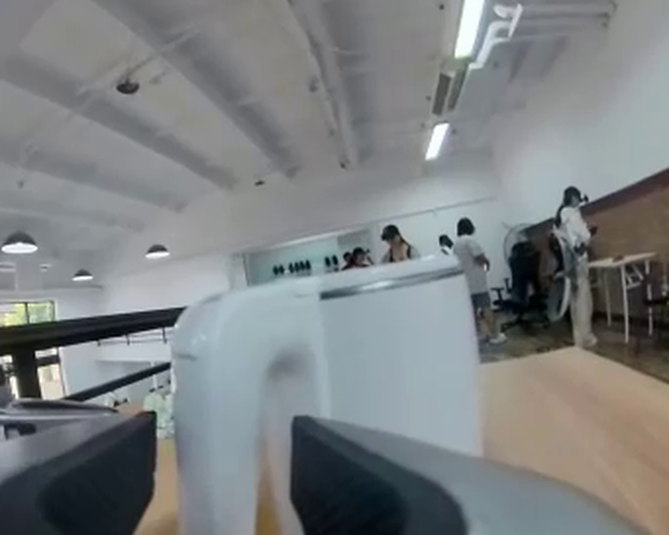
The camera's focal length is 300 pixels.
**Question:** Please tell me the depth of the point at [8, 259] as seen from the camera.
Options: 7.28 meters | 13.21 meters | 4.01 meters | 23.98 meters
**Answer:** 4.01 meters

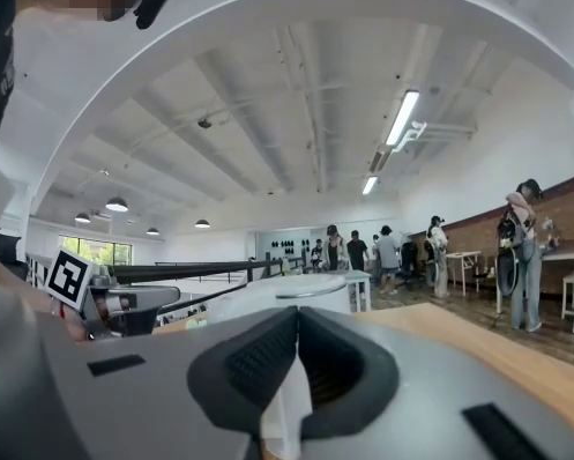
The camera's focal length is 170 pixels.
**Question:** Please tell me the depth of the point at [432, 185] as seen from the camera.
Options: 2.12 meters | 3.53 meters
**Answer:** 3.53 meters

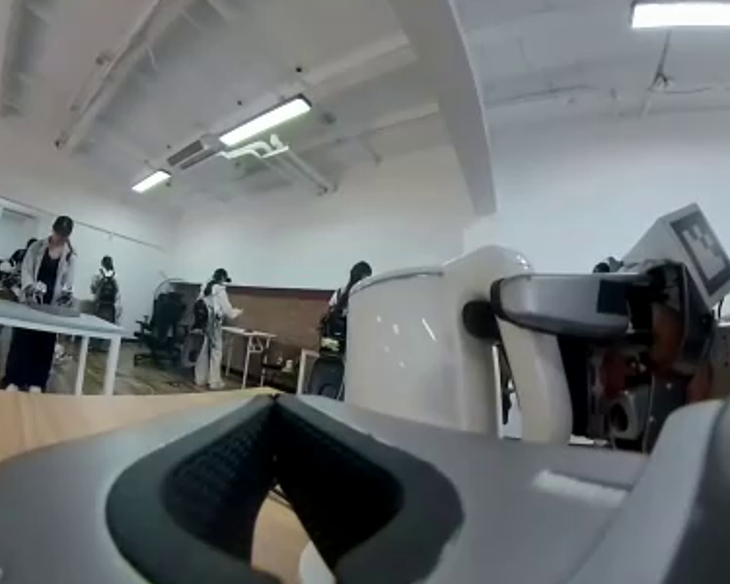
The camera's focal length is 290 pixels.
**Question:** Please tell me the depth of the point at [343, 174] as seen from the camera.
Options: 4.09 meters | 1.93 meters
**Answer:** 4.09 meters

